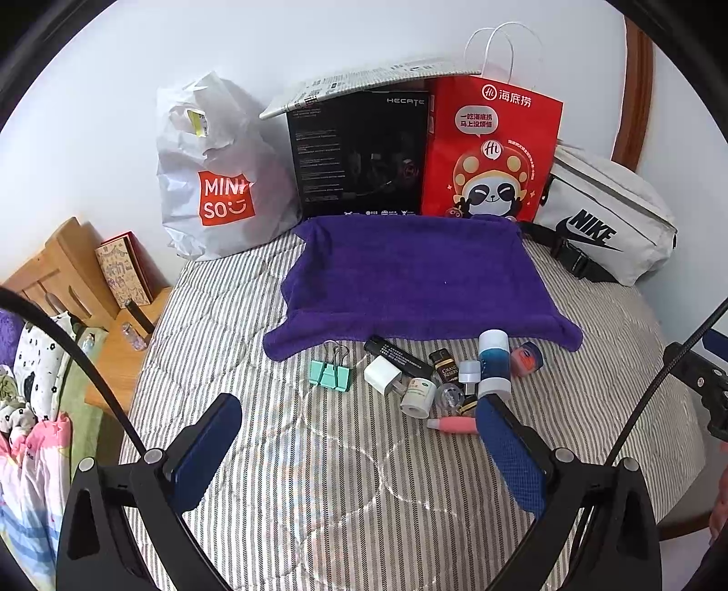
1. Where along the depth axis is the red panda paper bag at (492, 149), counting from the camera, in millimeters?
351 mm
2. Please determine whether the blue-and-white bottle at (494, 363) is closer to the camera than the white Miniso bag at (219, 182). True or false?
true
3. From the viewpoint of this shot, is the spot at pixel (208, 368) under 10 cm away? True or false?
false
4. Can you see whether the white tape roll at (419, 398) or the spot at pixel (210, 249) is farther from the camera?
the spot at pixel (210, 249)
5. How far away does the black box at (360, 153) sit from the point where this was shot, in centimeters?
37.8 cm
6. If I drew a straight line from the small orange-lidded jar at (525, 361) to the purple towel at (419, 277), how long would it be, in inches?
7.2 in
